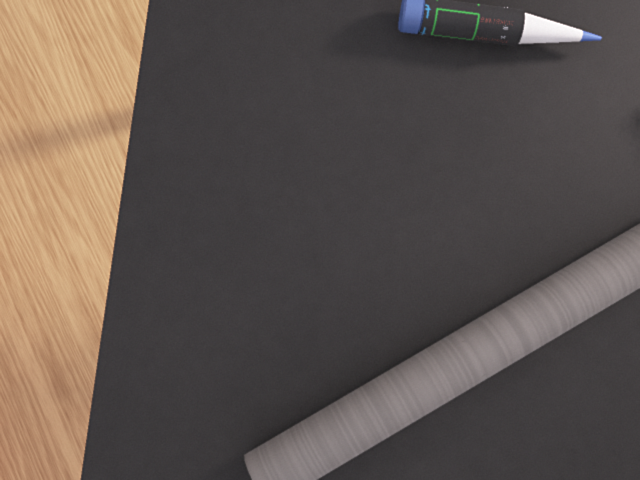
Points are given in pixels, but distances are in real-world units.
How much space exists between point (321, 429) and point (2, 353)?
0.385 m

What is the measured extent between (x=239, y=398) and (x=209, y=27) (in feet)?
0.578

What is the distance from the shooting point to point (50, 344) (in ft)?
1.844

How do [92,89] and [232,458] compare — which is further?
[92,89]

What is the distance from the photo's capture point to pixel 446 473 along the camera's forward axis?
30.7 centimetres

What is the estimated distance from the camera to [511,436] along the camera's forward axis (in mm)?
310

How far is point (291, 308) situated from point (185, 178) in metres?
0.079

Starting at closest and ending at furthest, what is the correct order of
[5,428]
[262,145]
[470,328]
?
[470,328] → [262,145] → [5,428]

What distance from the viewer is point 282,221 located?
1.031 feet

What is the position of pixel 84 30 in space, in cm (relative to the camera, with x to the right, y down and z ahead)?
(-20.7, -18.4, 58.6)

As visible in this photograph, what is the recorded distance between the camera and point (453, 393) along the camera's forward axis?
0.946ft

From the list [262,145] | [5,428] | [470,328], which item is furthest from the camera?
[5,428]

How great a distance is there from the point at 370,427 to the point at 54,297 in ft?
1.235

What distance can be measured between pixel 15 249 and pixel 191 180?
0.324 meters

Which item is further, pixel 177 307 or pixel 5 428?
pixel 5 428

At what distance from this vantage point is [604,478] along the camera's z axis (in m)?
0.309

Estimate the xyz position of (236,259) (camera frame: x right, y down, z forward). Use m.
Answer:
(-0.039, 0.009, 0.312)

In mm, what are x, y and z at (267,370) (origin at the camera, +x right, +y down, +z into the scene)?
(-24, 60, 308)

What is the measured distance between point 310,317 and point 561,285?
11.3 centimetres

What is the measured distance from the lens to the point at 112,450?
303mm

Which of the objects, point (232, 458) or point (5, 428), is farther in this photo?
point (5, 428)

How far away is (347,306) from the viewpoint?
1.023ft

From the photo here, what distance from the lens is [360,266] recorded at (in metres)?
0.314
